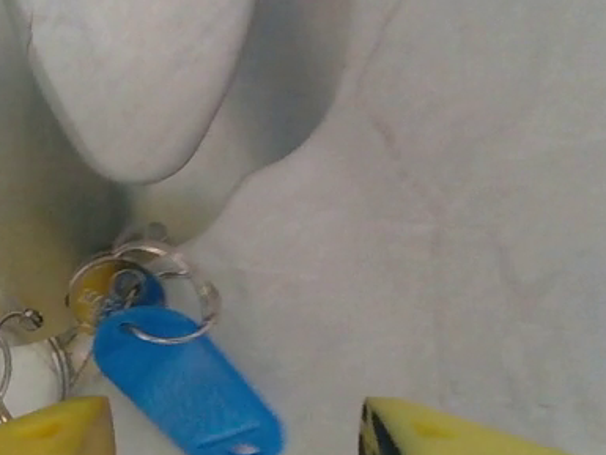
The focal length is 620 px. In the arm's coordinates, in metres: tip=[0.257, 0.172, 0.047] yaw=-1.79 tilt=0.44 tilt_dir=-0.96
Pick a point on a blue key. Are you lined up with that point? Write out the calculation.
Blue key: pixel (189, 402)
Spot straight below the gripper: (194, 363)
Offset right in the image ~ -0.001 m
Offset up in the image ~ -0.007 m
Image right, in the arm's axes = (cos(yaw), sin(yaw)) = (cos(-1.79), sin(-1.79)) = (-0.217, -0.976)
Image up, in the arm's axes = (-sin(yaw), cos(yaw)) = (0.976, -0.217)
Move = offset right * image right + offset up * image up = -0.001 * (-0.217, -0.976) + (-0.007) * (0.976, -0.217) = (-0.007, 0.002) m
Goal = tip + move = (0.257, 0.172) + (-0.007, 0.002) = (0.250, 0.174) m
Distance to move = sqrt((-0.007)**2 + 0.002**2) = 0.007 m
Lined up (within 0.02 m)? 0.007 < 0.02, so yes
